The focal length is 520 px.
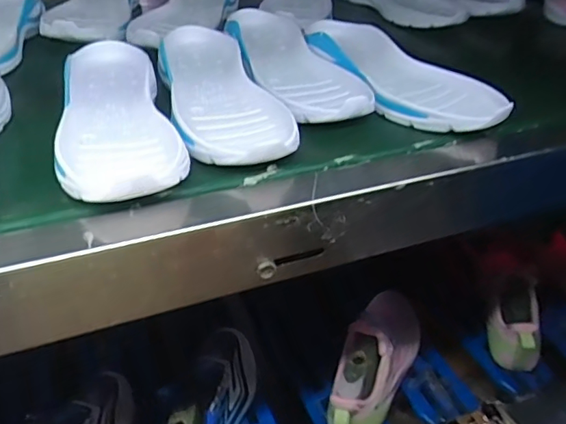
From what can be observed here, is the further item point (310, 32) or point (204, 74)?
point (310, 32)

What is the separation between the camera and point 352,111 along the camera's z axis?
1.544 ft

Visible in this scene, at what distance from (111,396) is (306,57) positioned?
1.619 feet

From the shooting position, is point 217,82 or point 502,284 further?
point 502,284

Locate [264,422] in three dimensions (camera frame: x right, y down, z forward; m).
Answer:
(-0.025, 0.283, 0.694)

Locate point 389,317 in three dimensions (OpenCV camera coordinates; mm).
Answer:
(153, 152, 742)

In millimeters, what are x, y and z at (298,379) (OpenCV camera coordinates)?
(23, 260, 798)

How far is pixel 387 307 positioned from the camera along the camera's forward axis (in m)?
0.768

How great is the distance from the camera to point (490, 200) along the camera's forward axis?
3.086ft

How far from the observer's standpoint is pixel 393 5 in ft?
2.617

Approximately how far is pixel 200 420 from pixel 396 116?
15.83 inches

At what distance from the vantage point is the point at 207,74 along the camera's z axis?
0.540 meters

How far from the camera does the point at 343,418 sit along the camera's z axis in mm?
608

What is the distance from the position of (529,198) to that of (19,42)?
78.8 cm

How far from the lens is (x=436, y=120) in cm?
48.3

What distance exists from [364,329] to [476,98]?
1.049ft

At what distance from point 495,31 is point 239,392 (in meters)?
0.816

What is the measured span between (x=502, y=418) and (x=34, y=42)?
747 mm

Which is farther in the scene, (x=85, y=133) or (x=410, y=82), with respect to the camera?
(x=410, y=82)

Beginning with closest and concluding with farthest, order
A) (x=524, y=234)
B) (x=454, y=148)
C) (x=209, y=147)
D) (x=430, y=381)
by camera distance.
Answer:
(x=209, y=147)
(x=454, y=148)
(x=430, y=381)
(x=524, y=234)

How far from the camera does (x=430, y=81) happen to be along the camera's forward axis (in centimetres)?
55.6

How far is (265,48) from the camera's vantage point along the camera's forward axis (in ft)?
1.997

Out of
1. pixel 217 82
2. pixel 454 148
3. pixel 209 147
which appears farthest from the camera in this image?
pixel 217 82
